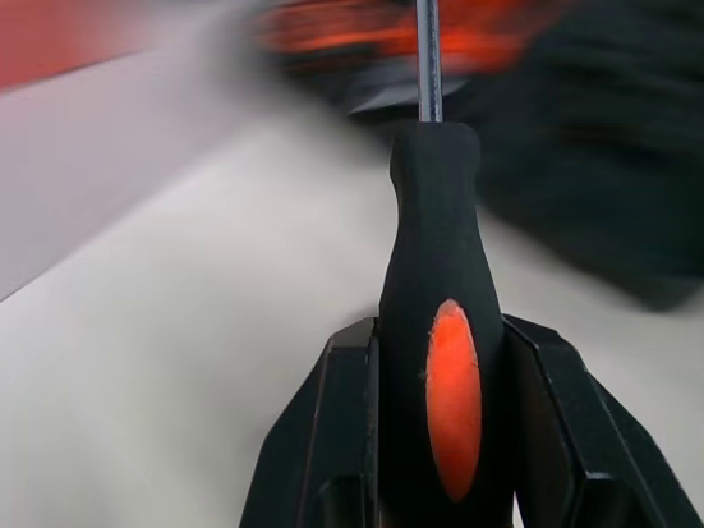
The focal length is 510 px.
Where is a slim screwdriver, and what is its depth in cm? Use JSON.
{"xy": [450, 384], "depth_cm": 7.5}
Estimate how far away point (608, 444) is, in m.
0.061
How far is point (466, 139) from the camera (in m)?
0.095
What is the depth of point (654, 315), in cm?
20.6
